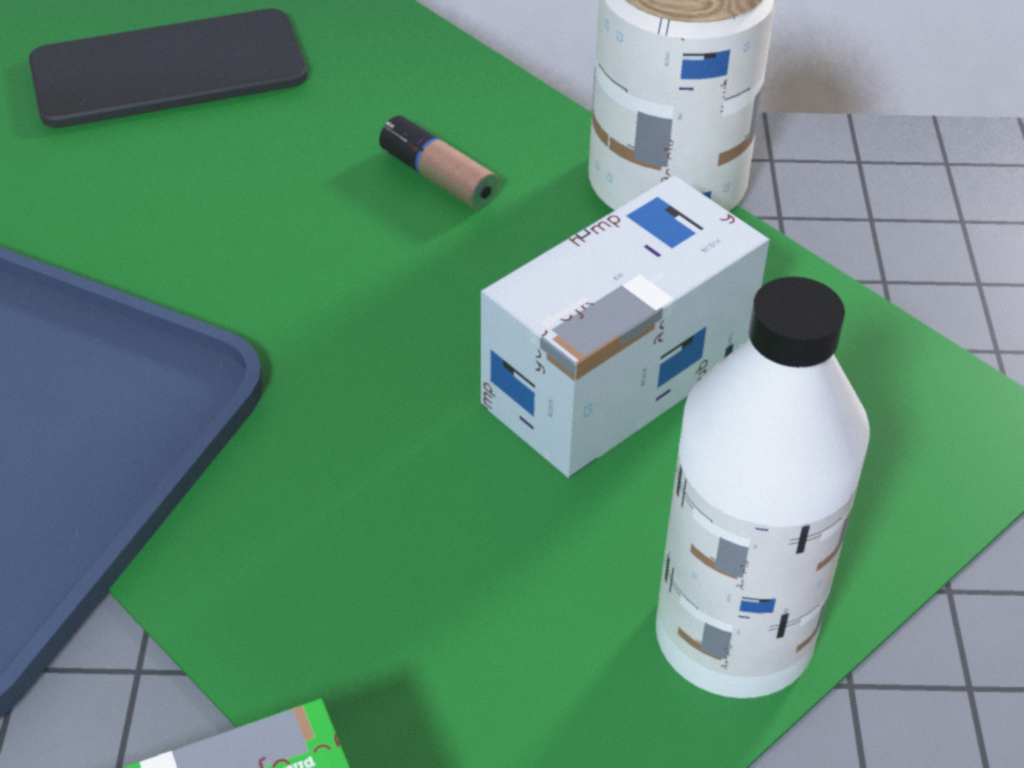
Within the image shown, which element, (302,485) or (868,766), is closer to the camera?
(868,766)

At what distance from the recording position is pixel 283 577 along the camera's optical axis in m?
0.677

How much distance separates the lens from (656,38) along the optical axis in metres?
0.746

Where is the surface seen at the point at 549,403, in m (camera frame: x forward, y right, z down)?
(0.696, 0.016, 0.008)

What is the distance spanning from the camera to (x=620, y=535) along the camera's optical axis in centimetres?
69.5

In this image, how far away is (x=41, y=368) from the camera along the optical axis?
2.476 feet

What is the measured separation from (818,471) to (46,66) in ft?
1.829

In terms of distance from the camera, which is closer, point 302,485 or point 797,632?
point 797,632

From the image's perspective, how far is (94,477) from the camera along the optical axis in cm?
70.9

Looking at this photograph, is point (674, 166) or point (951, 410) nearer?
point (951, 410)

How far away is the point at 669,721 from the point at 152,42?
0.518 metres

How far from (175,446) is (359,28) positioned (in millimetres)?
338

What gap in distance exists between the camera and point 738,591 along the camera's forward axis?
590mm

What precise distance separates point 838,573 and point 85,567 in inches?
12.52

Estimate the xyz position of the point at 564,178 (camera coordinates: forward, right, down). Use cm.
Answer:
(86.0, 2.8, -11.0)

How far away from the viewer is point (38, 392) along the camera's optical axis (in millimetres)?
744

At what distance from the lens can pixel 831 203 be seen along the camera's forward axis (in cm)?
85.3
